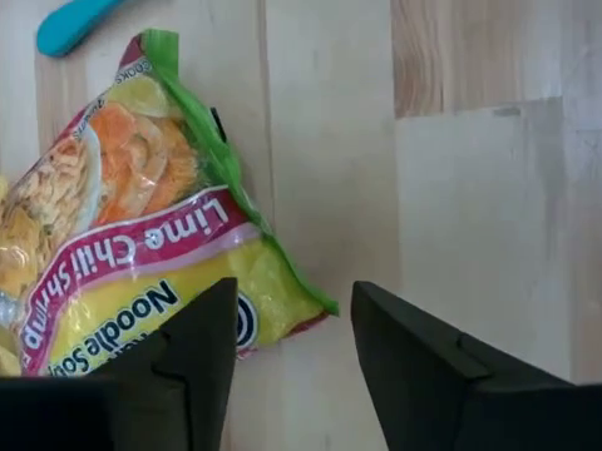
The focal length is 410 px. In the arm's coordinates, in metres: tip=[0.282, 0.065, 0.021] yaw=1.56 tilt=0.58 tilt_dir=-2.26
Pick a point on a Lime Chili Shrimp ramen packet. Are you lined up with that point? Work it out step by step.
Lime Chili Shrimp ramen packet: at (126, 224)
Where the gripper would land: (318, 286)
Gap right in the picture ~ -0.058 m
Gap up in the picture ~ 0.019 m
Picture right, in the arm's axes = (cos(yaw), sin(yaw)) = (cos(1.56), sin(1.56)) = (0.011, 1.000)
Picture up, in the arm's axes = (-sin(yaw), cos(yaw)) = (-1.000, 0.011)
Move = gap right * picture right + gap up * picture up = -0.058 * (0.011, 1.000) + 0.019 * (-1.000, 0.011) = (-0.020, -0.058) m
Goal = tip + move = (0.282, 0.065) + (-0.020, -0.058) = (0.262, 0.007) m
Distance to move = sqrt((-0.020)**2 + (-0.058)**2) = 0.061 m
Lined up (within 0.02 m)? 0.061 >= 0.02, so no
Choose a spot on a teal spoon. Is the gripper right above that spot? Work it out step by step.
Teal spoon: at (70, 23)
Where the gripper would land: (318, 286)
Gap right in the picture ~ -0.120 m
Gap up in the picture ~ 0.112 m
Picture right, in the arm's axes = (cos(yaw), sin(yaw)) = (cos(1.56), sin(1.56)) = (0.011, 1.000)
Picture up, in the arm's axes = (-sin(yaw), cos(yaw)) = (-1.000, 0.011)
Move = gap right * picture right + gap up * picture up = -0.120 * (0.011, 1.000) + 0.112 * (-1.000, 0.011) = (-0.113, -0.119) m
Goal = tip + move = (0.282, 0.065) + (-0.113, -0.119) = (0.169, -0.054) m
Distance to move = sqrt((-0.113)**2 + (-0.119)**2) = 0.164 m
Lined up (within 0.02 m)? 0.164 >= 0.02, so no
